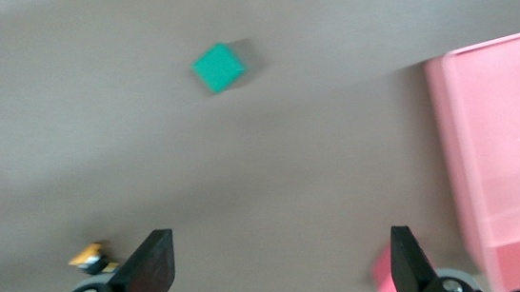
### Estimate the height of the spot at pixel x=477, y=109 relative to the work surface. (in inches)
0.0 inches

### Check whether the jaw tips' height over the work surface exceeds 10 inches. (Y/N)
Y

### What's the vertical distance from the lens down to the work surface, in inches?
20.9 inches

